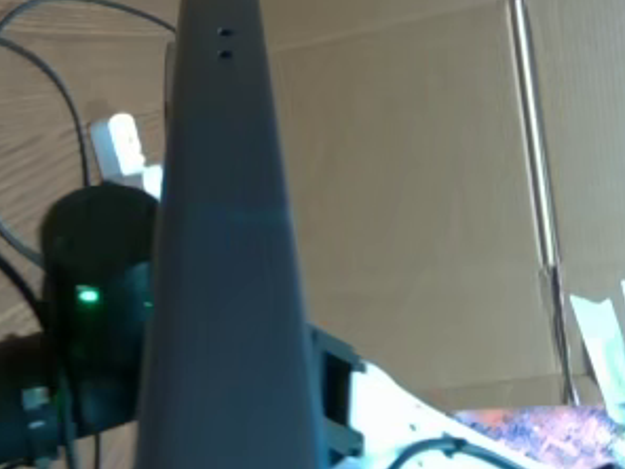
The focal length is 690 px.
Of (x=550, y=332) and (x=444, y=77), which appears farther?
(x=550, y=332)

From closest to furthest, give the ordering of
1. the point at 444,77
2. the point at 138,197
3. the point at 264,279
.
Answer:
1. the point at 264,279
2. the point at 138,197
3. the point at 444,77

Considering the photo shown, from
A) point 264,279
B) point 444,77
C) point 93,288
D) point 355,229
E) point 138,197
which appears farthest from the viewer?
point 355,229

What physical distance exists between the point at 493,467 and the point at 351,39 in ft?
2.431

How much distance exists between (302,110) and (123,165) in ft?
1.403

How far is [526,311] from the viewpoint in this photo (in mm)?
1062

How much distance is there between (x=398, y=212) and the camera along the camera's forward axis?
104.9 cm

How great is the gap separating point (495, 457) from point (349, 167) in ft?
2.311

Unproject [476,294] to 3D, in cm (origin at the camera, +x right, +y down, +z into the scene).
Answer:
(24.0, 9.0, 106.6)

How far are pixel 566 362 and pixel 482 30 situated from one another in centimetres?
50.2

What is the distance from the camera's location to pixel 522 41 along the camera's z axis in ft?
3.149

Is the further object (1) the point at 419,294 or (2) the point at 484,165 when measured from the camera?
(1) the point at 419,294

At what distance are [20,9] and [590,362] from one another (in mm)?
914

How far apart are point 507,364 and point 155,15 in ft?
2.380

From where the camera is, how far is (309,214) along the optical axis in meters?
1.072

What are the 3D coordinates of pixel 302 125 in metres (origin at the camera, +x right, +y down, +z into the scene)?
(-0.017, -0.163, 1.037)

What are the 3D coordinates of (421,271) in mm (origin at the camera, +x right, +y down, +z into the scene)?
(161, 56, 1070)

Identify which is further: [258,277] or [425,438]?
[425,438]

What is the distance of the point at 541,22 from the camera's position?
0.951 metres

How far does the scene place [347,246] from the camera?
1.076 meters

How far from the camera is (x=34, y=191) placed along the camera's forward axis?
1.797ft

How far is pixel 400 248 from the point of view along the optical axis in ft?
3.489

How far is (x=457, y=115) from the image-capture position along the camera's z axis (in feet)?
3.278
